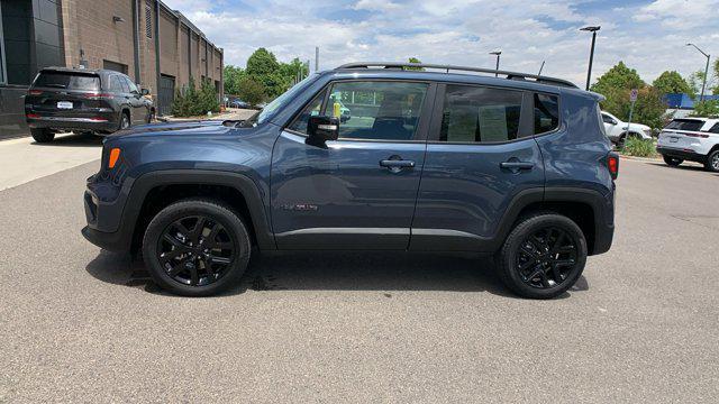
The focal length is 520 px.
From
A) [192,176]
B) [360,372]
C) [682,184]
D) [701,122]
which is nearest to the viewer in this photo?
[360,372]

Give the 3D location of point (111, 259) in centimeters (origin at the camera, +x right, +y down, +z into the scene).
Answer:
(-226, 53, 478)

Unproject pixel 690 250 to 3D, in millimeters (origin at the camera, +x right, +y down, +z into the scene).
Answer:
(4045, 597, 6410)

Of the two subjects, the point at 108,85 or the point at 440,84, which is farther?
the point at 108,85

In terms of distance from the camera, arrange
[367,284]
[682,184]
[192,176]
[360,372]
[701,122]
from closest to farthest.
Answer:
1. [360,372]
2. [192,176]
3. [367,284]
4. [682,184]
5. [701,122]

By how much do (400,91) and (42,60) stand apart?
63.0 ft

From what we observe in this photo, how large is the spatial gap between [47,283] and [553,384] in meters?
3.79

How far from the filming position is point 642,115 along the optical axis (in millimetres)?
30453

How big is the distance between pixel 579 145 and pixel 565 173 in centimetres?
28

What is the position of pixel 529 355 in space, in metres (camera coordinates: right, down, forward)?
(1.11, 1.00, 3.42)

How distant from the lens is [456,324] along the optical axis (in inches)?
150

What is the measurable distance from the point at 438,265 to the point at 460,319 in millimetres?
1311

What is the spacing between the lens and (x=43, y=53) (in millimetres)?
18859

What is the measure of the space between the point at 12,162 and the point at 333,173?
9.24 meters

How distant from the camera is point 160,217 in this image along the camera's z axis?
3881mm

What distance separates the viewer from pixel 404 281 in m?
4.68

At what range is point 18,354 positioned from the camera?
3043 millimetres

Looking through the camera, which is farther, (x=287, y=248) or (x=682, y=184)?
(x=682, y=184)

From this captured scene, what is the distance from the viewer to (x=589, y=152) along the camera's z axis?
14.2 ft

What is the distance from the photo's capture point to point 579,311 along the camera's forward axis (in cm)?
425

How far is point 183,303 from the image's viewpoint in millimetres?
3914

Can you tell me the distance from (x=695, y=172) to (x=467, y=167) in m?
16.3

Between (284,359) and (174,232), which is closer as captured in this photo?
(284,359)
